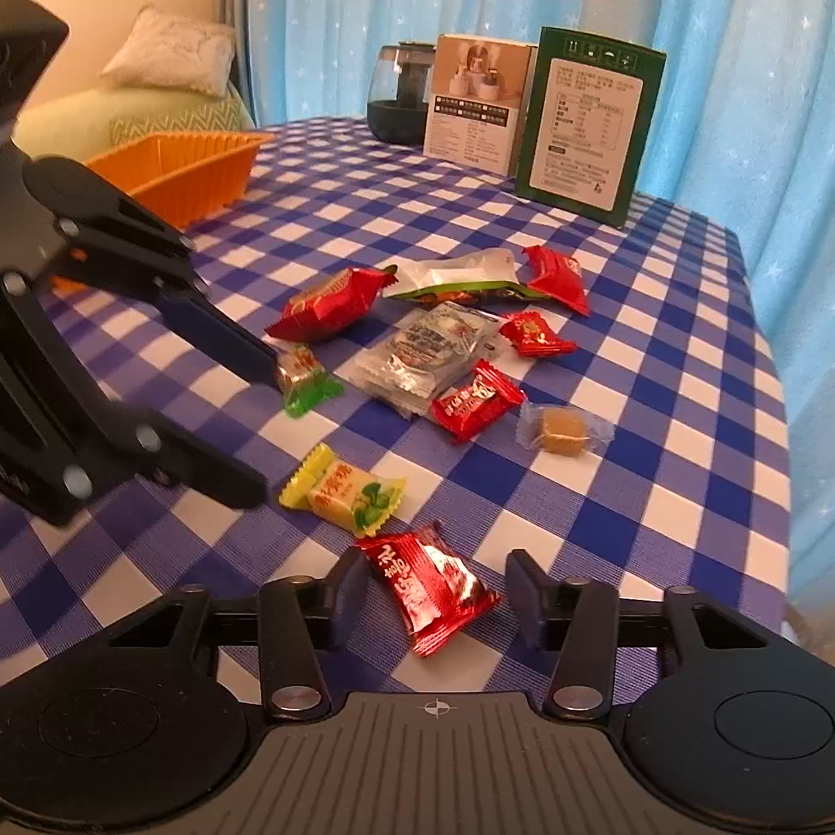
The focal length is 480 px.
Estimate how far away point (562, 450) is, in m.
0.219
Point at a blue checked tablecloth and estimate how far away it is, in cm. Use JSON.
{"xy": [663, 360], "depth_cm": 28.8}
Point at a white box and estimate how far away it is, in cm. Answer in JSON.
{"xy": [476, 103], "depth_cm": 49.5}
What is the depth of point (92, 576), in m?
0.152
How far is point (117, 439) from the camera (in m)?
0.105
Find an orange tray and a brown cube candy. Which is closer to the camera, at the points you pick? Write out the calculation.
Orange tray: at (181, 171), depth ~ 31.2 cm
Brown cube candy: at (563, 431), depth ~ 21.7 cm
Comparison: 21.7 < 31.2
Answer: brown cube candy
